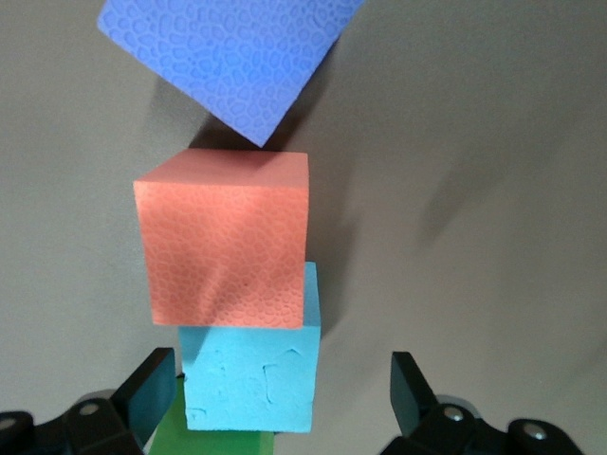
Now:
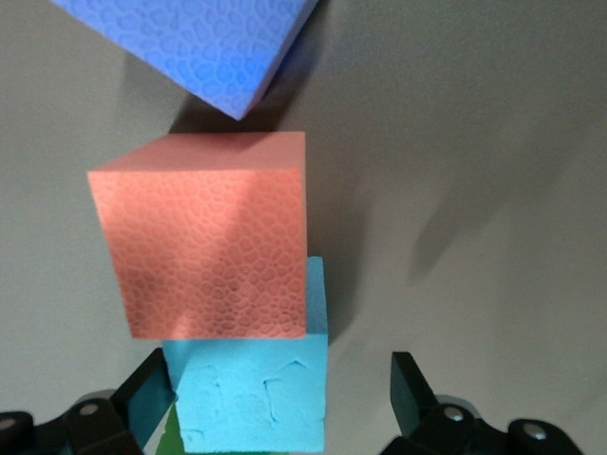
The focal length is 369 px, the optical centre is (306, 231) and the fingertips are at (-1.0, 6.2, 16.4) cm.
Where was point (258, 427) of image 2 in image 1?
[254, 407]
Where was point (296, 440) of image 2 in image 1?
[287, 420]
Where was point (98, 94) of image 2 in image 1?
[129, 110]
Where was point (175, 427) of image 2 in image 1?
[182, 405]
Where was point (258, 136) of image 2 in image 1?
[269, 155]
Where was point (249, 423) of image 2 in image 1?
[247, 403]
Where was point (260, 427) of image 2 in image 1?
[256, 407]
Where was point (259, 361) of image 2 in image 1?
[260, 348]
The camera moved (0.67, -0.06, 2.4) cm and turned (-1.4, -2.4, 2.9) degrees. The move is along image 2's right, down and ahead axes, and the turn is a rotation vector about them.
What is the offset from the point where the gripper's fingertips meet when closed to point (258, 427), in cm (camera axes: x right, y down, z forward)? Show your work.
Match in image 1: (254, 407)
Lens distortion: small
Without the rotation = (254, 407) rotated by (1.4, 2.4, -2.9) degrees = (279, 397)
Disparity in y = 397 - 427 = -30 px
Pixels from centre = 397 - 231 = 166 px
Depth = (focal length × move down - pixels from centre × move ahead) / disparity = (369 × (-0.06) - 166 × 2.4) / (-30) = (-22.14 - 398.4) / (-30) = -420.54 / (-30) = 14.0 cm
Right of the camera = (x - centre x) × depth / focal length = (258 - 306) × 14.0 / 369 = -1.8 cm
Down from the camera = (y - centre y) × depth / focal length = (427 - 231) × 14.0 / 369 = 7.4 cm
Offset = (right, down, depth) - fingertips = (-1.8, 7.4, 14.0) - (-1.0, 6.2, 16.4) = (-0.8, 1.2, -2.4) cm
Is that point where the fingertips would close? maybe
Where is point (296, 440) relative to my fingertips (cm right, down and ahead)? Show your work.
Match in image 1: (287, 420)
Lens distortion: small
Without the rotation = (287, 420) rotated by (1.4, 2.4, -2.9) degrees = (312, 409)
Disparity in y = 409 - 440 = -31 px
Pixels from centre = 409 - 231 = 178 px
Depth = (focal length × move down - pixels from centre × move ahead) / disparity = (369 × (-0.06) - 178 × 2.4) / (-31) = (-22.14 - 427.2) / (-31) = -449.34 / (-31) = 14.5 cm
Right of the camera = (x - centre x) × depth / focal length = (296 - 306) × 14.5 / 369 = -0.4 cm
Down from the camera = (y - centre y) × depth / focal length = (440 - 231) × 14.5 / 369 = 8.2 cm
Offset = (right, down, depth) - fingertips = (-0.4, 8.2, 14.5) - (-1.0, 6.2, 16.4) = (0.6, 2.0, -1.9) cm
Is that point where the fingertips would close? no
